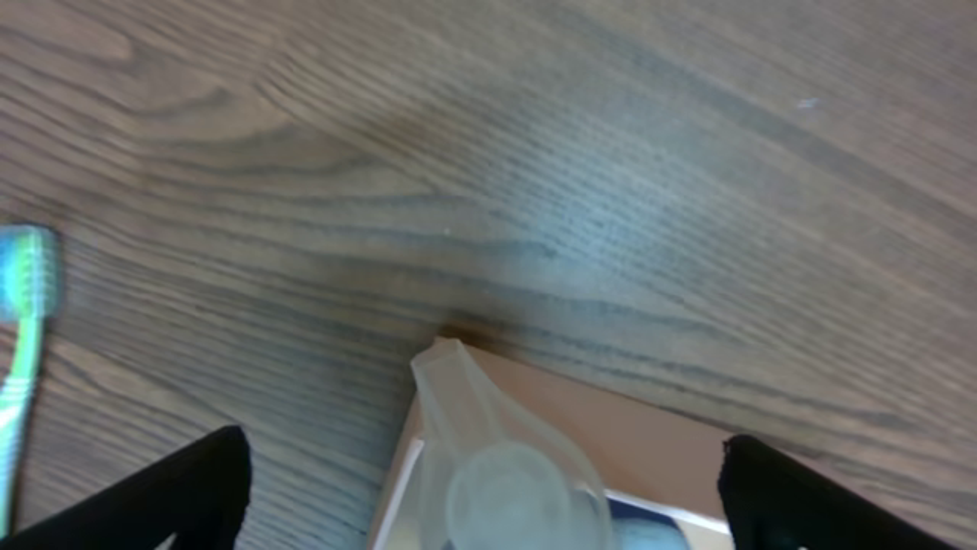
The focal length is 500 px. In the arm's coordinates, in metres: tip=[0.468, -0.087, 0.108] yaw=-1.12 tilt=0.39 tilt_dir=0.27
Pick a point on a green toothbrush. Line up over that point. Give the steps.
Green toothbrush: pixel (28, 272)
Going straight down, the gripper lands at: (467, 336)
Offset right in the image ≈ -0.169 m
Offset up in the image ≈ 0.026 m
Image right, in the arm's axes = (cos(yaw), sin(yaw)) = (cos(-1.12), sin(-1.12)) = (0.436, -0.900)
Image up, in the arm's axes = (-sin(yaw), cos(yaw)) = (0.900, 0.436)
Move = offset right · image right + offset up · image up = -0.169 · (0.436, -0.900) + 0.026 · (0.900, 0.436) = (-0.050, 0.163) m
Target = tip + move = (0.468, -0.087) + (-0.050, 0.163) = (0.418, 0.076) m
Length of the move = √((-0.050)² + 0.163²) = 0.170 m
Lined up to begin with (within 0.02 m)? 0.170 ≥ 0.02, so no
